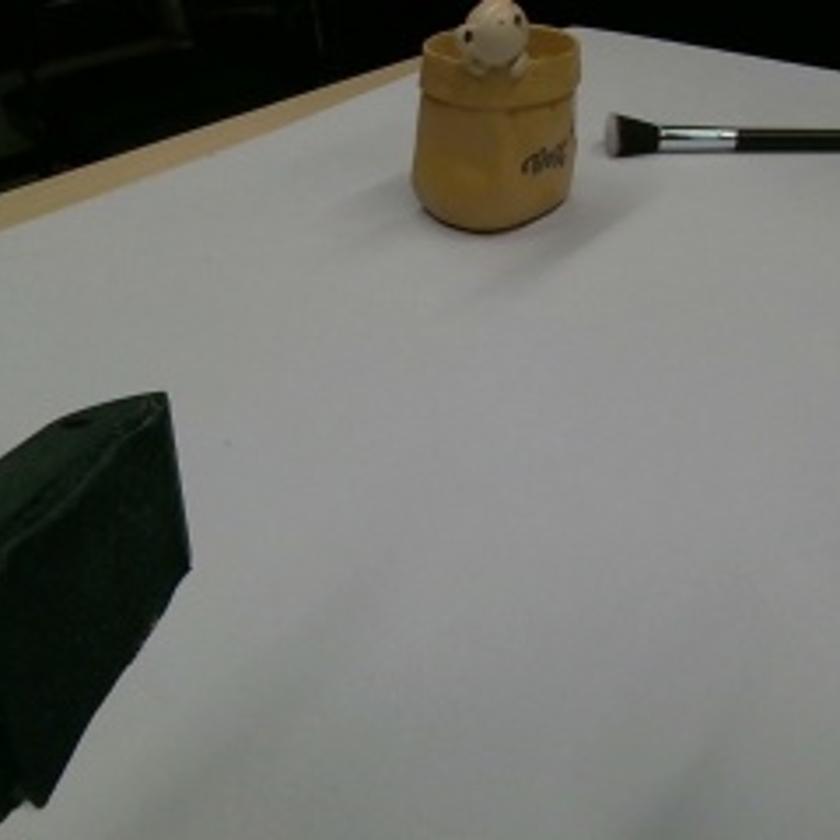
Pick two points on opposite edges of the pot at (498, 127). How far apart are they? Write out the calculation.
Physical size ≈ 7.6 cm
Edge pixels: (419, 113), (577, 121)
Size in the image = √((577 - 419)² + (121 - 113)²) = 158 px
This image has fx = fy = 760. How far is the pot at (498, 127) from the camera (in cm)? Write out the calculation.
Depth = focal length · physical size / size in the image = 760 · 7.6 / 158 = 36.6 cm
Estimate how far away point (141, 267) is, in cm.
35.1
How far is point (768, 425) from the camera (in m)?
0.267
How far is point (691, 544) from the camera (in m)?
0.226
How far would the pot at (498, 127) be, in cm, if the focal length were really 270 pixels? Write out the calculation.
Depth = focal length · physical size / size in the image = 270 · 7.6 / 158 = 13.0 cm
